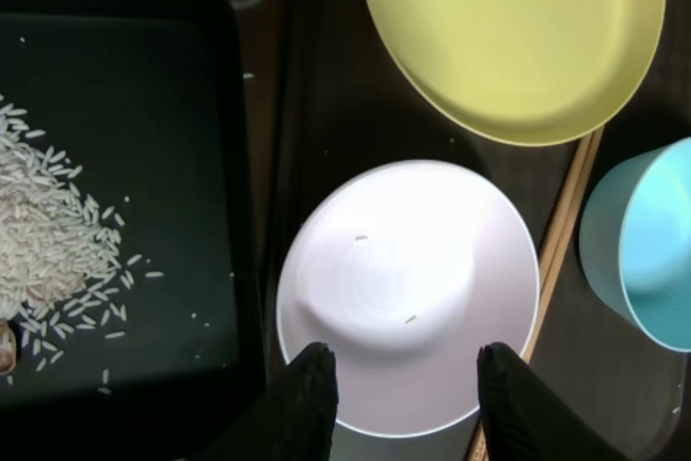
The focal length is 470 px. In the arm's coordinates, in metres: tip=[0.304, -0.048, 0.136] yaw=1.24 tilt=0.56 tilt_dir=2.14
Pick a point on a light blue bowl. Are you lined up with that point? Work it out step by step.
Light blue bowl: pixel (677, 236)
Spot straight below the gripper: (304, 271)
Error right in the image ≈ 0.243 m
Error up in the image ≈ 0.006 m
Image right, in the arm's axes = (cos(yaw), sin(yaw)) = (cos(1.24), sin(1.24)) = (0.325, 0.946)
Image up, in the arm's axes = (-sin(yaw), cos(yaw)) = (-0.946, 0.325)
Move = error right * image right + error up * image up = 0.243 * (0.325, 0.946) + 0.006 * (-0.946, 0.325) = (0.073, 0.232) m
New position = tip + move = (0.304, -0.048) + (0.073, 0.232) = (0.377, 0.184) m
Distance to move = sqrt(0.073^2 + 0.232^2) = 0.243 m
Lined up (within 0.02 m)? 0.243 >= 0.02, so no
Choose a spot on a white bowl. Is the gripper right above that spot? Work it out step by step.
White bowl: pixel (408, 288)
Spot straight below the gripper: (304, 271)
Error right in the image ≈ 0.058 m
Error up in the image ≈ -0.017 m
Image right, in the arm's axes = (cos(yaw), sin(yaw)) = (cos(1.24), sin(1.24)) = (0.325, 0.946)
Image up, in the arm's axes = (-sin(yaw), cos(yaw)) = (-0.946, 0.325)
Move = error right * image right + error up * image up = 0.058 * (0.325, 0.946) + (-0.017) * (-0.946, 0.325) = (0.035, 0.049) m
New position = tip + move = (0.304, -0.048) + (0.035, 0.049) = (0.339, 0.001) m
Distance to move = sqrt(0.035^2 + 0.049^2) = 0.060 m
Lined up (within 0.02 m)? 0.060 >= 0.02, so no
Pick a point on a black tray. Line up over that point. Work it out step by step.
Black tray: pixel (120, 73)
Spot straight below the gripper: (304, 271)
Error right in the image ≈ -0.074 m
Error up in the image ≈ 0.083 m
Image right, in the arm's axes = (cos(yaw), sin(yaw)) = (cos(1.24), sin(1.24)) = (0.325, 0.946)
Image up, in the arm's axes = (-sin(yaw), cos(yaw)) = (-0.946, 0.325)
Move = error right * image right + error up * image up = -0.074 * (0.325, 0.946) + 0.083 * (-0.946, 0.325) = (-0.103, -0.043) m
New position = tip + move = (0.304, -0.048) + (-0.103, -0.043) = (0.201, -0.091) m
Distance to move = sqrt((-0.103)^2 + (-0.043)^2) = 0.112 m
Already lined up (within 0.02 m)? 0.112 >= 0.02, so no
